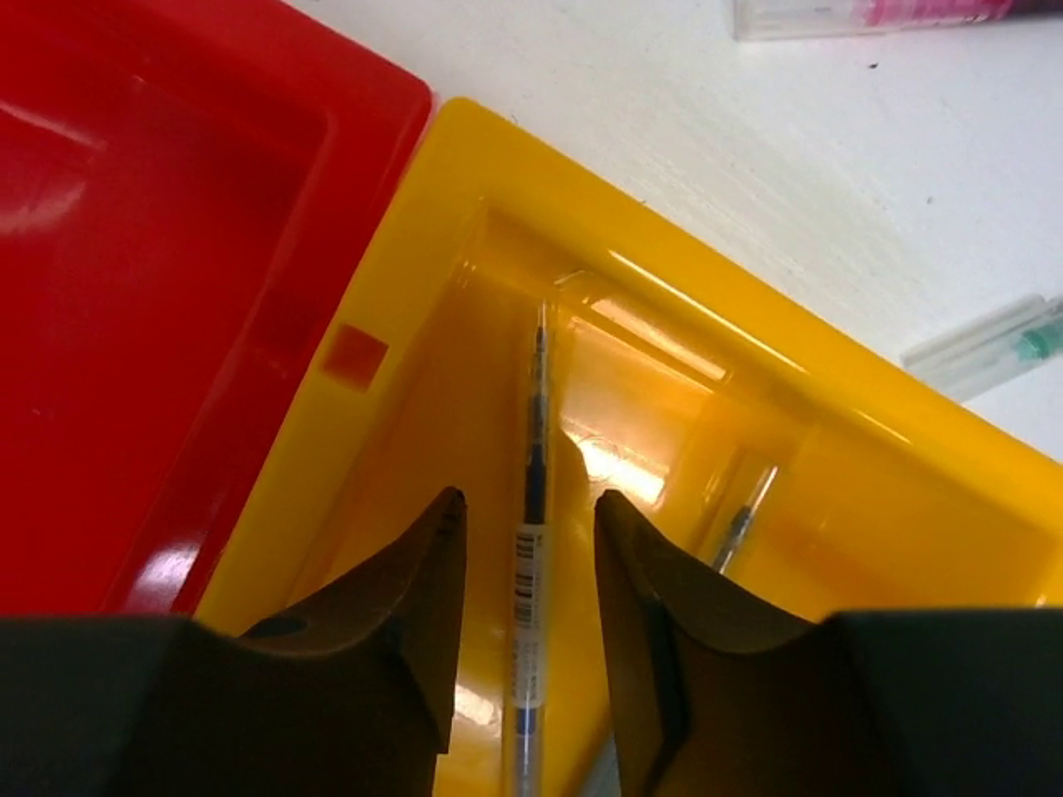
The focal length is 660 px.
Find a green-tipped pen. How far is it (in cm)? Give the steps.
Position in the image: (997, 342)
Edge pixels: (978, 321), (1003, 380)
Apparent size = sqrt((1003 - 978)^2 + (380 - 321)^2) = 64 px
Real size ≈ 1.8 cm
Distance from the camera = focal length * real size / apparent size = 660 * 1.8 / 64 = 18.6 cm
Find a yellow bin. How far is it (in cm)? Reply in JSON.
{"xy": [698, 317], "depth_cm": 9.4}
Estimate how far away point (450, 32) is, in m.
0.15
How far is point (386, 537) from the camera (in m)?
0.17
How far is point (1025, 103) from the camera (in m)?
0.17
